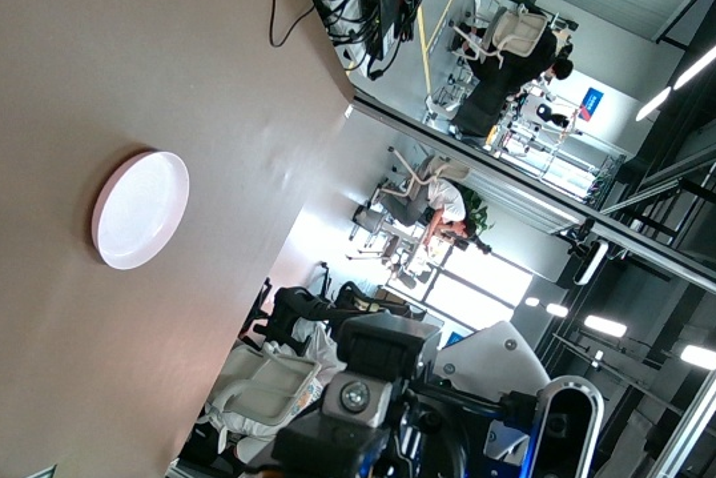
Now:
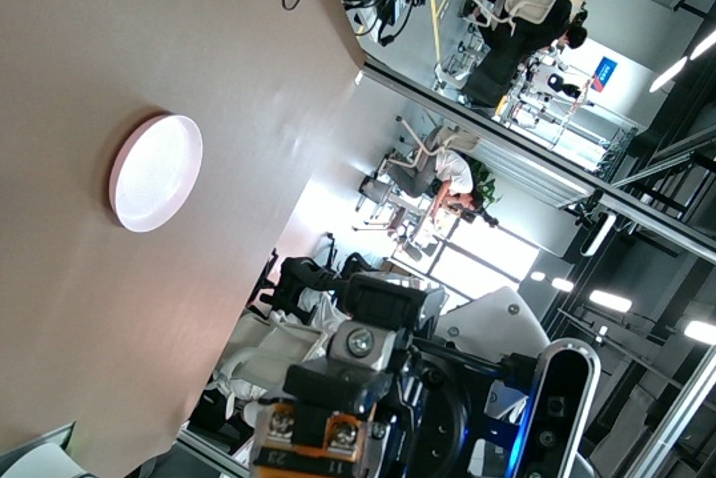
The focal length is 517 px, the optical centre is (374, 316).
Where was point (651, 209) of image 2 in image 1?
[641, 236]
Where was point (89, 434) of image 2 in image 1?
[71, 477]
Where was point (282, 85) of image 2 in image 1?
[271, 120]
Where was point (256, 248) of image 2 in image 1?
[246, 281]
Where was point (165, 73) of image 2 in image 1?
[150, 110]
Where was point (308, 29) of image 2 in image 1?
[296, 65]
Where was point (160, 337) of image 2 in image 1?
[147, 374]
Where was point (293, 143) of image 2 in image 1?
[283, 176]
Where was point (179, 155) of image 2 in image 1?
[164, 191]
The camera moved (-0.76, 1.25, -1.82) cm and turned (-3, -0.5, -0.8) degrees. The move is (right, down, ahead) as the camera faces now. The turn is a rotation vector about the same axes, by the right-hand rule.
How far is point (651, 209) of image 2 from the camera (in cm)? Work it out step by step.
In image 1: (641, 236)
Lens distortion: small
Without the rotation = (641, 236) rotated by (3, 0.5, 0.8) degrees = (651, 211)
Parallax in y = 211 - 209 = 2 px, too small to triangulate
Depth ~ 120.4 cm
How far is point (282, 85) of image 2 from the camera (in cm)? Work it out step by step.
In image 1: (271, 120)
Lens distortion: small
Without the rotation = (271, 120) rotated by (3, 0.5, 0.8) degrees = (276, 87)
Parallax in x = 276 - 282 = -6 px, too small to triangulate
Depth ~ 97.4 cm
